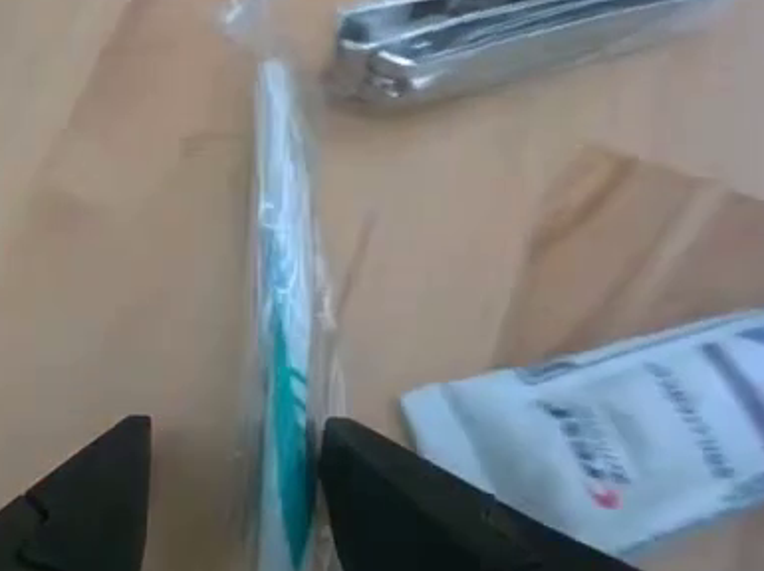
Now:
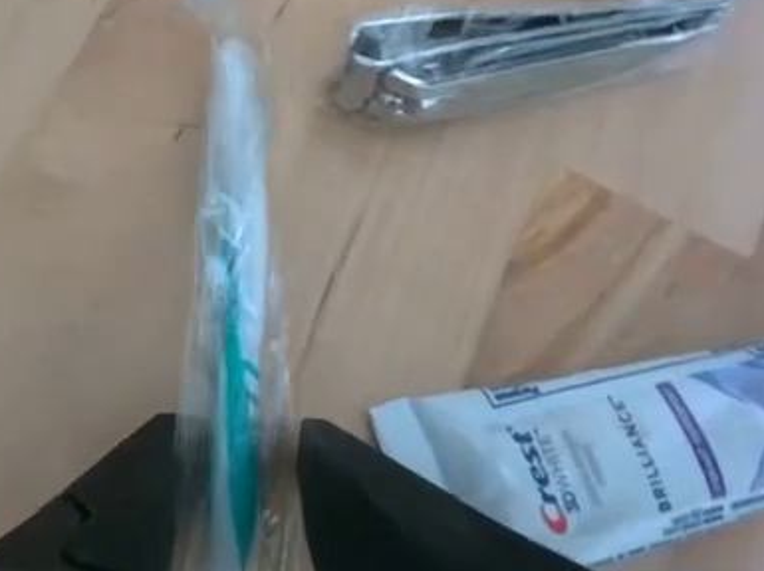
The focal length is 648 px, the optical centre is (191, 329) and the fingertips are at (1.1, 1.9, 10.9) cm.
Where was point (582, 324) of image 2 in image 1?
[618, 293]
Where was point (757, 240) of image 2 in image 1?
out of view
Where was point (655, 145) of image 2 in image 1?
[677, 108]
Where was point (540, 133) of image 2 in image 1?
[550, 107]
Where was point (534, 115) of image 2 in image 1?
[541, 90]
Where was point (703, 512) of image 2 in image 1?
out of view
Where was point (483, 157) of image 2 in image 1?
[491, 136]
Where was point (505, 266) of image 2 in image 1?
[529, 242]
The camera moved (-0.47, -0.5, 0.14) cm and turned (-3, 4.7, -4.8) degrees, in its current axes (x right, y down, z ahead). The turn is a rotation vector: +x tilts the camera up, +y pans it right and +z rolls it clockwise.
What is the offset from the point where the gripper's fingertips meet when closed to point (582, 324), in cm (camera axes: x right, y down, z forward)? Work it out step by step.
Same point in image 1: (618, 293)
Lens distortion: small
Without the rotation = (618, 293) rotated by (3, -4.7, 4.8) degrees = (549, 294)
Parallax in x = 549 − 582 = -33 px
Pixels from centre = 549 − 191 = 358 px
Depth = (focal length × move right − pixels from centre × move ahead) / parallax = (648 × (-0.47) − 358 × 0.14) / (-33) = (-304.56 − 50.12) / (-33) = -354.68 / (-33) = 10.7 cm
Right of the camera = (x − centre x) × depth / focal length = (582 − 191) × 10.7 / 648 = 6.5 cm
Down from the camera = (y − centre y) × depth / focal length = (324 − 329) × 10.7 / 648 = -0.1 cm
From the fingertips = (right, down, depth) − fingertips = (6.5, -0.1, 10.7) − (1.1, 1.9, 10.9) = (5.4, -2.0, -0.2) cm
Is that point where the fingertips would close? no
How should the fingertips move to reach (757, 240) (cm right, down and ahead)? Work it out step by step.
Same point in image 1: out of view, so can't triangulate
Depth by eye ≈ 11.6 cm
Right of the camera ≈ 10.3 cm
Down from the camera ≈ -1.6 cm
From the fingertips = (right, down, depth) − fingertips = (10.3, -1.6, 11.6) − (1.1, 1.9, 10.9) = (9.2, -3.5, 0.7) cm
Is that point where the fingertips would close? no
